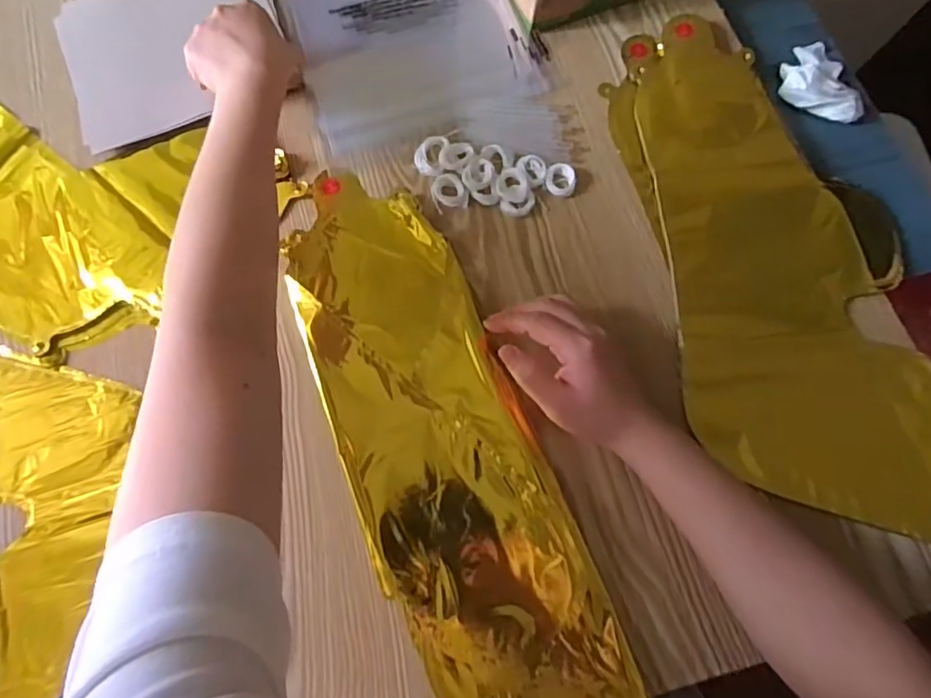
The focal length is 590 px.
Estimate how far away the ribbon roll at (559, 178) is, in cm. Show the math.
Opposite edges: (561, 162), (561, 197)
Physical span ≈ 2.9 cm
Apparent span = 197 − 162 = 35 px
Distance from the camera = focal length × physical span ÷ apparent span = 590 × 2.9 ÷ 35 = 48.9 cm
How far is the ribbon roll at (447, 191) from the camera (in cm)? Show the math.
Opposite edges: (430, 192), (469, 192)
Physical span ≈ 3.3 cm
Apparent span = 469 − 430 = 39 px
Distance from the camera = focal length × physical span ÷ apparent span = 590 × 3.3 ÷ 39 = 49.9 cm
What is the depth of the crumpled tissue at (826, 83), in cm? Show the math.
Opposite edges: (777, 91), (859, 91)
Physical span ≈ 7.3 cm
Apparent span = 859 − 777 = 82 px
Distance from the camera = focal length × physical span ÷ apparent span = 590 × 7.3 ÷ 82 = 52.5 cm
